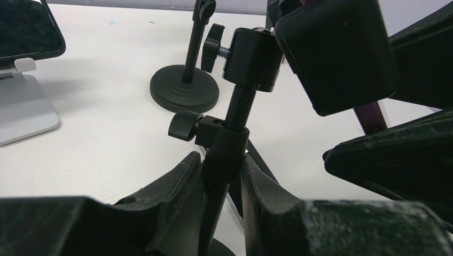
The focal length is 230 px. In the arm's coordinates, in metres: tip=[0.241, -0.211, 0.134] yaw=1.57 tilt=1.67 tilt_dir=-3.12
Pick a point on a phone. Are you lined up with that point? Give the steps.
Phone: at (32, 39)
Spot straight below the gripper: (222, 156)
Error right in the image ~ -0.200 m
Error up in the image ~ 0.140 m
Image right, in the arm's axes = (cos(yaw), sin(yaw)) = (cos(1.57), sin(1.57)) = (0.001, 1.000)
Image up, in the arm's axes = (-sin(yaw), cos(yaw)) = (-1.000, 0.001)
Move = error right * image right + error up * image up = -0.200 * (0.001, 1.000) + 0.140 * (-1.000, 0.001) = (-0.140, -0.200) m
Goal = tip + move = (0.241, -0.211) + (-0.140, -0.200) = (0.101, -0.411) m
Length of the move = sqrt((-0.140)**2 + (-0.200)**2) = 0.244 m
Lined up (within 0.02 m)? 0.244 >= 0.02, so no
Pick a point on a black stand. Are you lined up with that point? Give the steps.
Black stand: at (183, 89)
Spot straight below the gripper: (222, 156)
Error right in the image ~ -0.044 m
Error up in the image ~ 0.208 m
Image right, in the arm's axes = (cos(yaw), sin(yaw)) = (cos(1.57), sin(1.57)) = (0.001, 1.000)
Image up, in the arm's axes = (-sin(yaw), cos(yaw)) = (-1.000, 0.001)
Move = error right * image right + error up * image up = -0.044 * (0.001, 1.000) + 0.208 * (-1.000, 0.001) = (-0.208, -0.044) m
Goal = tip + move = (0.241, -0.211) + (-0.208, -0.044) = (0.033, -0.255) m
Length of the move = sqrt((-0.208)**2 + (-0.044)**2) = 0.213 m
Lined up (within 0.02 m)? 0.213 >= 0.02, so no
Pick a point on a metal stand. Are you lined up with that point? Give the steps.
Metal stand: at (29, 117)
Spot straight below the gripper: (222, 156)
Error right in the image ~ -0.212 m
Error up in the image ~ 0.107 m
Image right, in the arm's axes = (cos(yaw), sin(yaw)) = (cos(1.57), sin(1.57)) = (0.001, 1.000)
Image up, in the arm's axes = (-sin(yaw), cos(yaw)) = (-1.000, 0.001)
Move = error right * image right + error up * image up = -0.212 * (0.001, 1.000) + 0.107 * (-1.000, 0.001) = (-0.107, -0.212) m
Goal = tip + move = (0.241, -0.211) + (-0.107, -0.212) = (0.134, -0.423) m
Length of the move = sqrt((-0.107)**2 + (-0.212)**2) = 0.237 m
Lined up (within 0.02 m)? 0.237 >= 0.02, so no
